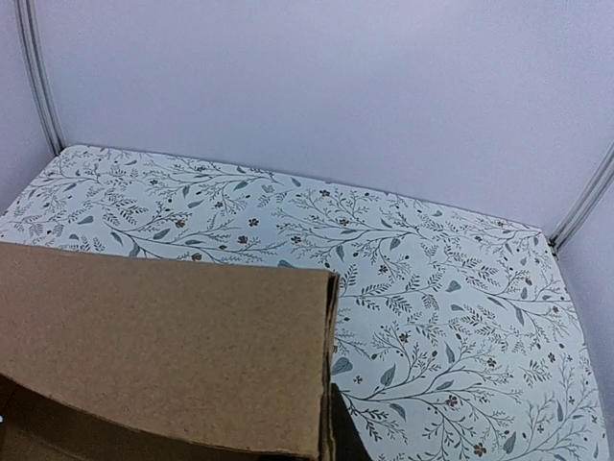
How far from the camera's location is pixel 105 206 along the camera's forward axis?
19.41 inches

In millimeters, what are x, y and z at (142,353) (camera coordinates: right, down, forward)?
(-36, 27, 61)

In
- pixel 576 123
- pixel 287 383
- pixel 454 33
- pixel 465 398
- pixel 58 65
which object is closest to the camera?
pixel 287 383

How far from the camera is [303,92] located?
1.641 ft

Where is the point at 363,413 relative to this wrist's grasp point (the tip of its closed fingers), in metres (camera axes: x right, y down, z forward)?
(0.061, 0.156, 0.233)

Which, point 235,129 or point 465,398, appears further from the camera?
point 235,129

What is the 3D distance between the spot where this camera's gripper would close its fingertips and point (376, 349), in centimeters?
32.0

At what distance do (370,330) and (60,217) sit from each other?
0.541 m

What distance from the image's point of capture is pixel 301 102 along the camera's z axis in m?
0.513

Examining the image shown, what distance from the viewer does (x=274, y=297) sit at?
0.077m

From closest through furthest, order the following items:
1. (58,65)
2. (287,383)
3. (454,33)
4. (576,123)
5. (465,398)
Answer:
(287,383) < (465,398) < (454,33) < (576,123) < (58,65)

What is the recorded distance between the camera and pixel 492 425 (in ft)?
1.038

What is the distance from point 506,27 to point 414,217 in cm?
36.5

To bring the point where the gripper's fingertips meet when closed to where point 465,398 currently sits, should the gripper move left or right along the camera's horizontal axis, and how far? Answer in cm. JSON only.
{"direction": "right", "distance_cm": 19.9}

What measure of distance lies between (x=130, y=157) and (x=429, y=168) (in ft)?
1.931

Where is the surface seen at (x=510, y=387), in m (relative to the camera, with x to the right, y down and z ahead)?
(0.278, 0.219, 0.354)

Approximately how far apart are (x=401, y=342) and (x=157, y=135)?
0.572m

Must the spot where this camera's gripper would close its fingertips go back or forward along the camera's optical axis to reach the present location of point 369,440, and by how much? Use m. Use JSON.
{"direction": "forward", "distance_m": 0.211}

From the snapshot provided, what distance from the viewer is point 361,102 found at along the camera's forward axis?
0.499 metres

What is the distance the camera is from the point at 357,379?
1.167 ft

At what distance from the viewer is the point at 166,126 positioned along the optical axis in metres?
0.572

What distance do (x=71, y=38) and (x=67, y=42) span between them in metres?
0.015

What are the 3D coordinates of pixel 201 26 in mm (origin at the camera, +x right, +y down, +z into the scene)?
(-170, -321, 434)

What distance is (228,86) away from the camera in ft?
1.664

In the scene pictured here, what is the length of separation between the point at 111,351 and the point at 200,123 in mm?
571

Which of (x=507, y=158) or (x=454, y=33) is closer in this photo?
(x=454, y=33)

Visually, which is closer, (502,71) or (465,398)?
(465,398)
